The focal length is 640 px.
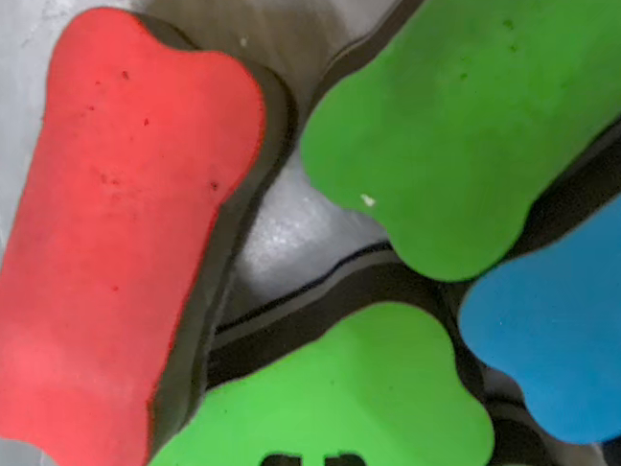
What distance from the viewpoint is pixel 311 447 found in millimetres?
132

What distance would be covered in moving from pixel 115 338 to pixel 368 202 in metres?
0.047

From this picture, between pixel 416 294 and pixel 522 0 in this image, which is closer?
pixel 522 0

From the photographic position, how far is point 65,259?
0.354ft

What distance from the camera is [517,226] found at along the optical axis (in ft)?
0.350

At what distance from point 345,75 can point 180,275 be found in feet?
0.134

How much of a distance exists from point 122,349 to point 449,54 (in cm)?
6.9

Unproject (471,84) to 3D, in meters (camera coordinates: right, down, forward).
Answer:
(0.025, -0.021, 0.097)

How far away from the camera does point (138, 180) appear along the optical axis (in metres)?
0.105

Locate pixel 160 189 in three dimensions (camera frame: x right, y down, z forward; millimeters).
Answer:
(-24, -7, 105)

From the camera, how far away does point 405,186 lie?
0.105 m

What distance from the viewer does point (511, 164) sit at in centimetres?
10.2

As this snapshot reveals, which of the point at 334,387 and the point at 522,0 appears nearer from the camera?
the point at 522,0

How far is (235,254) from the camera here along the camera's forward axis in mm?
134

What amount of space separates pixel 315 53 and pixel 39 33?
53 mm

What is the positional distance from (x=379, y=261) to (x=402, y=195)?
2.5cm

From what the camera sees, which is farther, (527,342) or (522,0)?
(527,342)

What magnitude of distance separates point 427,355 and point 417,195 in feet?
0.099

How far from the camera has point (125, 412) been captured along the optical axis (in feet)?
0.374

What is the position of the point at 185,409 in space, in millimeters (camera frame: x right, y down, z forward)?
(-23, 29, 125)

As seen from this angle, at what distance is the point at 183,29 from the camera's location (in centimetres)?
11.6
